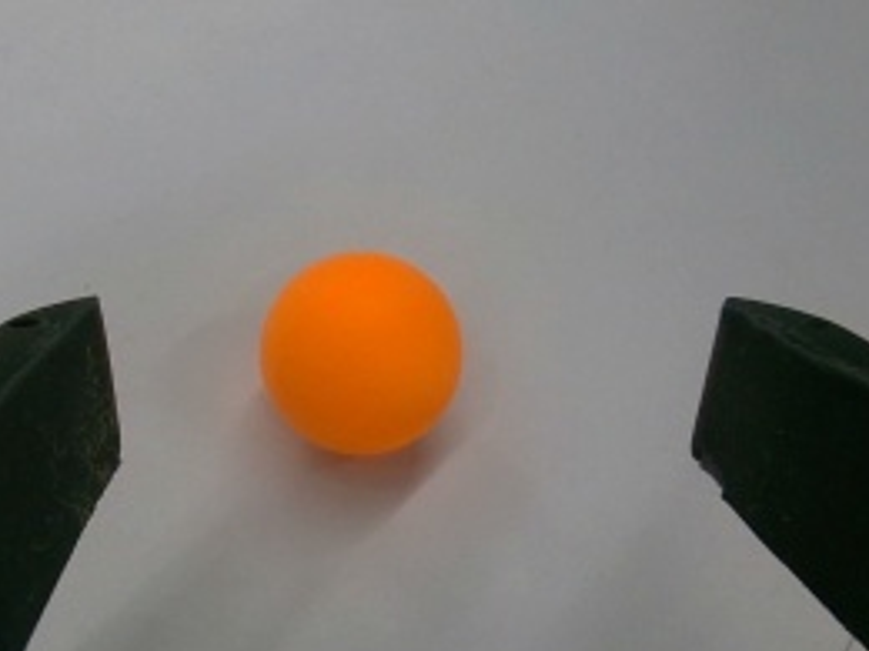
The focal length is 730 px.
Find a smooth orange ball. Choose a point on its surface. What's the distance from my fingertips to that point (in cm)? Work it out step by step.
Where the fingertips would meet: pixel (392, 369), depth: about 10.8 cm
Smooth orange ball: pixel (362, 358), depth: about 12.9 cm
Ahead = object depth - fingertip depth = 12.9 - 10.8 = 2.1 cm
Right of the fingertips: about -0.4 cm
Down from the fingertips: about -0.3 cm
Straight-line distance = sqrt(ahead^2 + right^2 + down^2) = sqrt(2.1^2 + (-0.4)^2 + (-0.3)^2) = 2.2 cm
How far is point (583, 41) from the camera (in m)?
0.243
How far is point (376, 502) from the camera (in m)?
0.150
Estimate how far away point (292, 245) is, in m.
0.181
